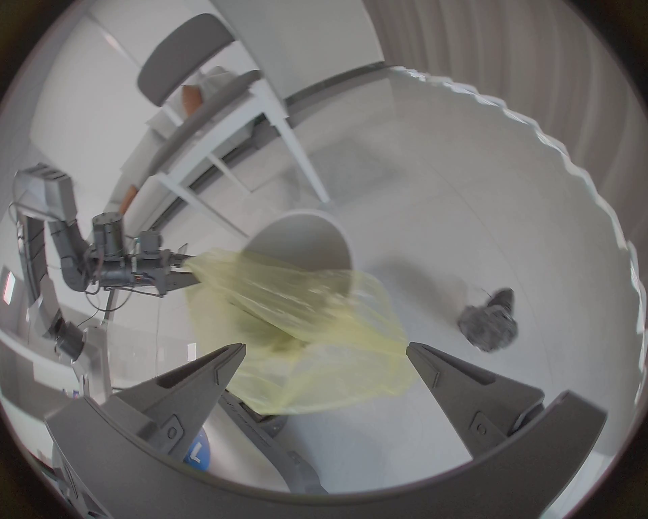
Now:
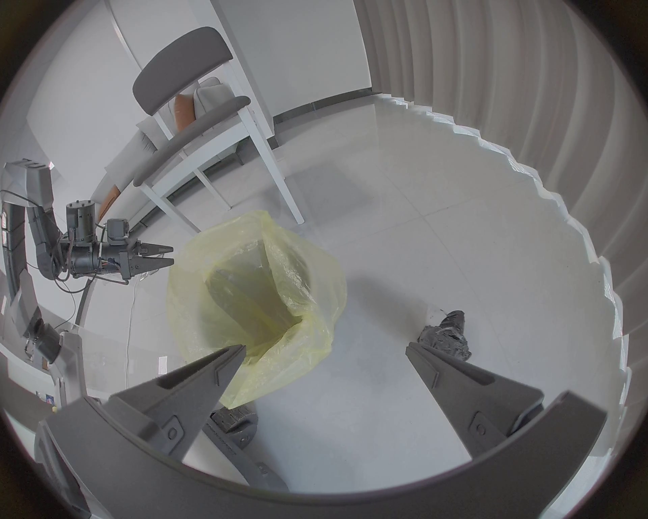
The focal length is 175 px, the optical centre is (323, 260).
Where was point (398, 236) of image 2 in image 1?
[431, 210]
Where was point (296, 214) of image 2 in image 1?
[320, 192]
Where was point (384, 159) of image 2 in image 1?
[408, 131]
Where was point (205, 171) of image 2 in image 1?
[223, 158]
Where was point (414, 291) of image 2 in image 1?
[452, 269]
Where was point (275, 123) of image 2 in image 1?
[287, 105]
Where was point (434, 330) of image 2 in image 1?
[481, 310]
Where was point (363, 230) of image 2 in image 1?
[393, 206]
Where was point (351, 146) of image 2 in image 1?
[370, 120]
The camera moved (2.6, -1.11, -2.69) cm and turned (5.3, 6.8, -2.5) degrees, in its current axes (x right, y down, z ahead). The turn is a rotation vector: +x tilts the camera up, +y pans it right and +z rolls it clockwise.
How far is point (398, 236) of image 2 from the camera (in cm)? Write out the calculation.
Same point in image 1: (431, 210)
Lens distortion: too large to triangulate
Estimated depth ≈ 50.8 cm
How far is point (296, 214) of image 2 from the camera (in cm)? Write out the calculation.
Same point in image 1: (320, 192)
Lens distortion: small
With the camera's turn undone = (320, 192) rotated by (-5.3, -6.8, 2.5) degrees = (302, 209)
Shift in x = 302 - 296 = 6 px, too small to triangulate
Estimated depth ≈ 60.3 cm
